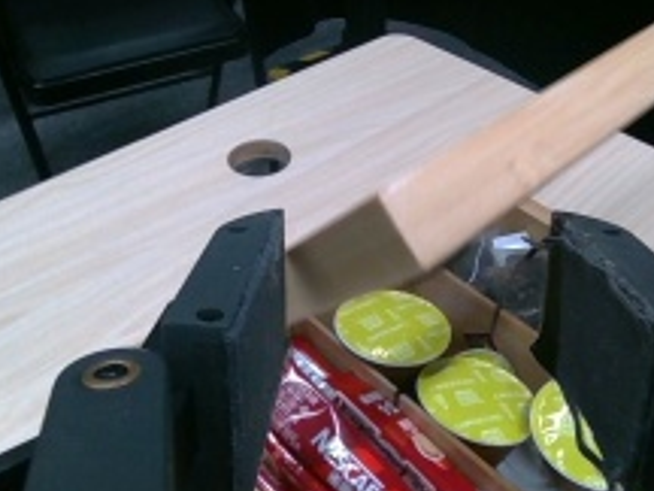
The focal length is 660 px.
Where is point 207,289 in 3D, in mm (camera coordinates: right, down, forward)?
(-15, 5, 82)

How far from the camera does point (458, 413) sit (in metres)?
0.267

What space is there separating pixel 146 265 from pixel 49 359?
3.36 inches

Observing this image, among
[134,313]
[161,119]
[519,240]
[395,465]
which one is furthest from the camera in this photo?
[161,119]

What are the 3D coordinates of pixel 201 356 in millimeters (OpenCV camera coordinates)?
(-14, 12, 75)

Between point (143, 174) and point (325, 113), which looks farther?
point (325, 113)

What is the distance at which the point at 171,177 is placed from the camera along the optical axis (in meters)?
0.508

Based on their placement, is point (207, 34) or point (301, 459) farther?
point (207, 34)

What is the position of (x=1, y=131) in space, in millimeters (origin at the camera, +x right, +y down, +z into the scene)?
(-815, -286, 1689)

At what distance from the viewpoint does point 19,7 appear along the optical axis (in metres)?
1.215

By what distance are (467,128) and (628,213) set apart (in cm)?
15.2

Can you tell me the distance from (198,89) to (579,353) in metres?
1.846

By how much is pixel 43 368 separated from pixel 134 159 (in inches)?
7.90

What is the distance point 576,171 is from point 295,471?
357 millimetres

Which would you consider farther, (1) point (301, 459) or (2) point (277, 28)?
(2) point (277, 28)

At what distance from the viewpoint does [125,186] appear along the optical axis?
50.0 cm

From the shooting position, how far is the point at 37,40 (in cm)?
112.7

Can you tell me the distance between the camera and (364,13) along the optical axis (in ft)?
5.476

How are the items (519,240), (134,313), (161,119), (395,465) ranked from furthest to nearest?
(161,119)
(134,313)
(519,240)
(395,465)

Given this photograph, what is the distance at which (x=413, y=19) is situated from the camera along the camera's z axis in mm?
1652

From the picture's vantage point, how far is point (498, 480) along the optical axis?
246 mm

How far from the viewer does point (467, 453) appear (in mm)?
254

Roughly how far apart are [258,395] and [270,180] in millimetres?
426
